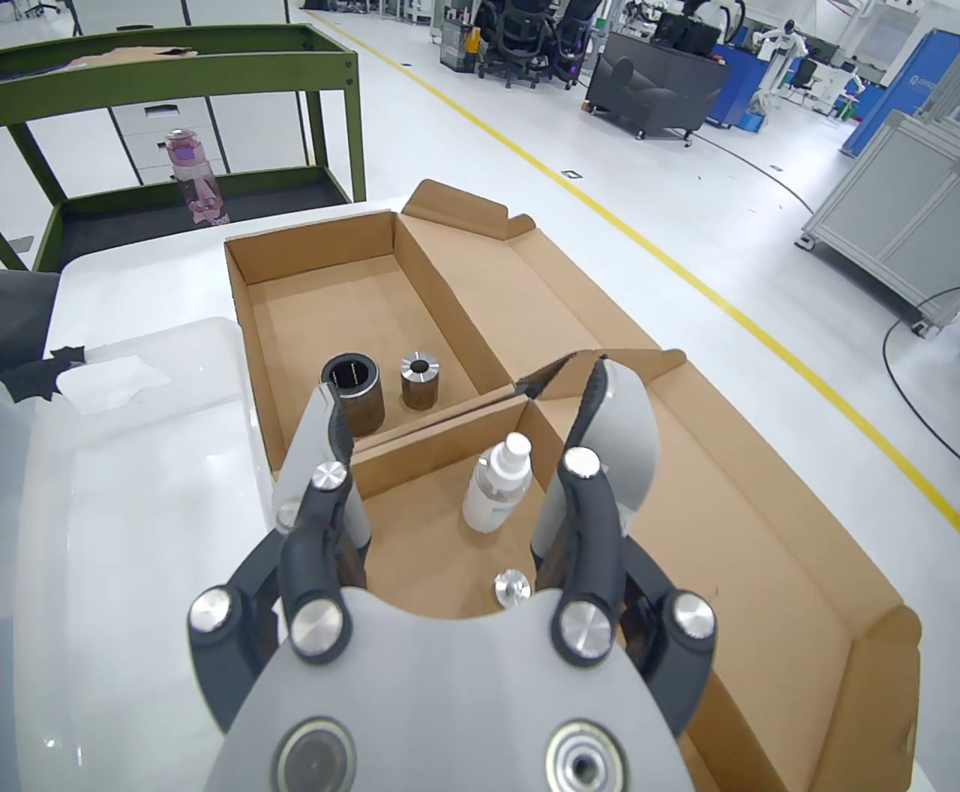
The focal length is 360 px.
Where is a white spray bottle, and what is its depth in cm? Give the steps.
Pixel: (495, 485)
Edge pixels: (472, 474), (526, 492)
Span in pixels = sqrt((526 - 472)^2 + (492 - 474)^2) = 57 px
True span ≈ 3.9 cm
Distance = focal length * true span / span in pixels = 360 * 3.9 / 57 = 24.6 cm
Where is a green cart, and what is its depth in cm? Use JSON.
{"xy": [187, 45], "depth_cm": 66.7}
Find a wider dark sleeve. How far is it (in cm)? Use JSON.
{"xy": [352, 391], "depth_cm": 30.3}
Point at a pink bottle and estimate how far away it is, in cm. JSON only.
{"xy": [190, 177], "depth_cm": 71.2}
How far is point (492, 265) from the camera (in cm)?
49.0
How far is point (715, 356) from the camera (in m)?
1.39
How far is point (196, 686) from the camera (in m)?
0.23
